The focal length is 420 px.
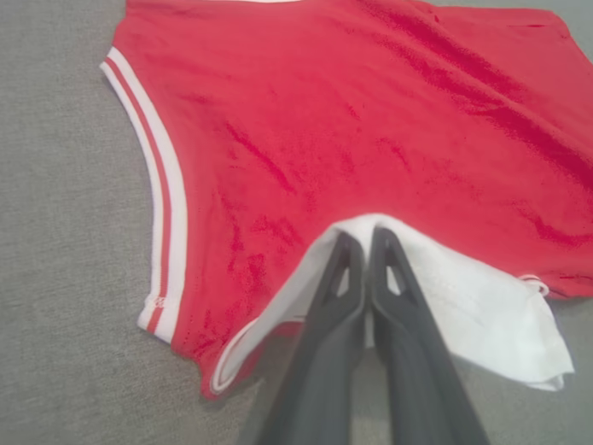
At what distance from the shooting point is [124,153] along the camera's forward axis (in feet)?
0.789

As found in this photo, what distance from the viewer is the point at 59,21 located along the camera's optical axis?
28.1cm

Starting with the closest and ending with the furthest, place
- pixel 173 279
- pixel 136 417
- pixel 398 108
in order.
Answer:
pixel 136 417 < pixel 173 279 < pixel 398 108

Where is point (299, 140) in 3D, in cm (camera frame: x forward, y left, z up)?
(25.5, -0.2, 4.9)

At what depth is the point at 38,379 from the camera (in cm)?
18.7

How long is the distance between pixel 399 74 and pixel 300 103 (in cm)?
8.5

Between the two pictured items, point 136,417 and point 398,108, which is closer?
point 136,417

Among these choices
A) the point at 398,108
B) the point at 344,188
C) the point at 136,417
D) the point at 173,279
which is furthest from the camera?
the point at 398,108

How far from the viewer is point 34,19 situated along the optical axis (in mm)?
278

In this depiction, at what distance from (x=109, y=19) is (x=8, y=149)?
115 millimetres

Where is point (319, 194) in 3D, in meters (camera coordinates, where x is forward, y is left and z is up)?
(0.239, -0.013, 0.016)

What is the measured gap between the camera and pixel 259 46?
29.1 centimetres

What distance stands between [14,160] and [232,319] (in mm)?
134

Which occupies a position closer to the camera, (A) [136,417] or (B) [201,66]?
(A) [136,417]

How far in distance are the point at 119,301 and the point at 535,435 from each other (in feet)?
0.765

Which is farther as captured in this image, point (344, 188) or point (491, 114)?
point (491, 114)

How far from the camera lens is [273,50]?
0.955 ft

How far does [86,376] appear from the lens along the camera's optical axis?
0.191 meters

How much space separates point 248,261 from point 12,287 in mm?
99

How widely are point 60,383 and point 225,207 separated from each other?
0.332 ft

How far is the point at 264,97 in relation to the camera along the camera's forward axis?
0.267m

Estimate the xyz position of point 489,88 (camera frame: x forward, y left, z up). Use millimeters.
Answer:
(304, -149, 105)

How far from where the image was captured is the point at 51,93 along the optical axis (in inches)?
9.88
